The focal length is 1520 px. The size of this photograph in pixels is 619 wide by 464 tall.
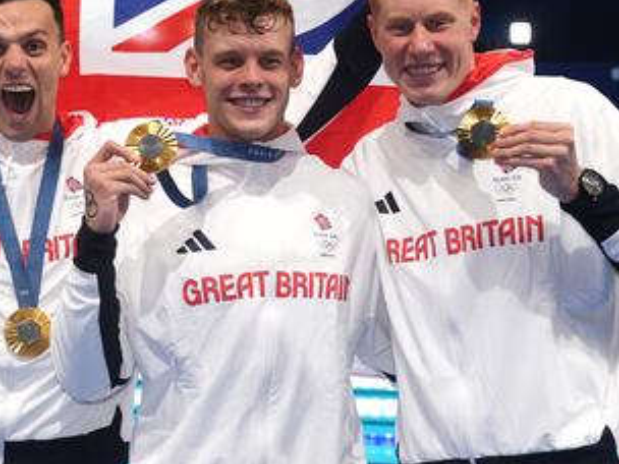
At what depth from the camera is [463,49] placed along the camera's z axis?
3.07 m

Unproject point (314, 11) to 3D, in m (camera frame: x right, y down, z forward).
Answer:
(0.01, -0.58, 4.09)

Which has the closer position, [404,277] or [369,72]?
[404,277]

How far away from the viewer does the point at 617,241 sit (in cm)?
289

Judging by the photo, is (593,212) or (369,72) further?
(369,72)

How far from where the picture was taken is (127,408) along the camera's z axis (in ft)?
10.6

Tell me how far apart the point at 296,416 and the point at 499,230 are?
539 mm

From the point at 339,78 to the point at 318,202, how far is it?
678 millimetres

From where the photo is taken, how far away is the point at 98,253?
2829 millimetres

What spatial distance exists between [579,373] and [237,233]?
712 millimetres

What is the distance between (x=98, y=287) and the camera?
2848 mm

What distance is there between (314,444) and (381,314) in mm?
332

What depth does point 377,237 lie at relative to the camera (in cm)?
308

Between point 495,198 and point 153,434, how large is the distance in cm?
82

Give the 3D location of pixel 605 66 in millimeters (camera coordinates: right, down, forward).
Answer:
(3549, -1998, 19129)

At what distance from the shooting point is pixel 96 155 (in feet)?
9.22

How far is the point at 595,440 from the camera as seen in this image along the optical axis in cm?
297

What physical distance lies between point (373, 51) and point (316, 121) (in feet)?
0.68

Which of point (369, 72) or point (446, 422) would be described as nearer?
point (446, 422)

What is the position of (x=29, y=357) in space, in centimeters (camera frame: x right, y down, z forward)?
(-55, 25, 298)

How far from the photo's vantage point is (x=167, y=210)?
9.92 feet
